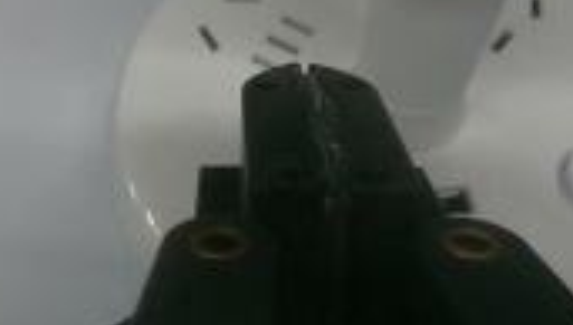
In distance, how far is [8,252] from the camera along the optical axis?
159 mm

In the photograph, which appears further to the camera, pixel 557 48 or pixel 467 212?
pixel 557 48

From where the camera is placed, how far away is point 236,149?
14.3 cm

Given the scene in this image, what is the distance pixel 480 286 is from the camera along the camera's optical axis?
2.73 inches

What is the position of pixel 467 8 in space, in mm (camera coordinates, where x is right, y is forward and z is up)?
(29, 116, 25)

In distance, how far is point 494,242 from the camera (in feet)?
0.250

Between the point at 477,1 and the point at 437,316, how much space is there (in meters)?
0.063

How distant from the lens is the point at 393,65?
0.131 meters

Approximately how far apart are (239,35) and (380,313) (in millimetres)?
89

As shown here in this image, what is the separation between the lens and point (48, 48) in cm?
18.8

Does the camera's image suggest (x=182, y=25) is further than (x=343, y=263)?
Yes

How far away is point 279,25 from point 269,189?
85 mm

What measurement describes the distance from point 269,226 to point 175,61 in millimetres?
80

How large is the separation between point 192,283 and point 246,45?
0.095 m

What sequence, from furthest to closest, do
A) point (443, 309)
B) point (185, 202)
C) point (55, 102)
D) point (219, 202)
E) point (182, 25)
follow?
point (55, 102), point (182, 25), point (185, 202), point (219, 202), point (443, 309)

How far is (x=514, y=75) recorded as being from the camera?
15.7 cm

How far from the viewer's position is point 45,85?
18.2 centimetres

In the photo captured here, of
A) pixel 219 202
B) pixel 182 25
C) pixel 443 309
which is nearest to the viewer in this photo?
pixel 443 309

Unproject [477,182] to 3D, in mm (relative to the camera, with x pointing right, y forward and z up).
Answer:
(36, 142, -3)

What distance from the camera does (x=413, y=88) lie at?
0.442 ft

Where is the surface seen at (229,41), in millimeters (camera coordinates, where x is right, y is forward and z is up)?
(-12, 155, 26)

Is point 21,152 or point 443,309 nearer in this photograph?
point 443,309
